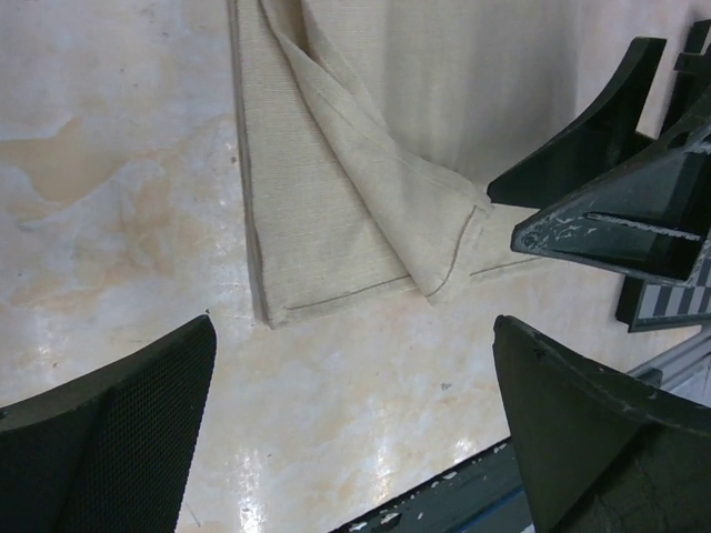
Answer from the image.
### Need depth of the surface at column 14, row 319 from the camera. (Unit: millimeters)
It's roughly 185 millimeters from the lens.

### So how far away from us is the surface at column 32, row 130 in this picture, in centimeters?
Its depth is about 17.4 centimeters.

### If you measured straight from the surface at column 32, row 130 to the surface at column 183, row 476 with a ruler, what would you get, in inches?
Estimated: 5.4 inches.

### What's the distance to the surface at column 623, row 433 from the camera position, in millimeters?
76 millimeters, roughly.

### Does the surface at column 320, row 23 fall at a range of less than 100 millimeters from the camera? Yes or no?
No.

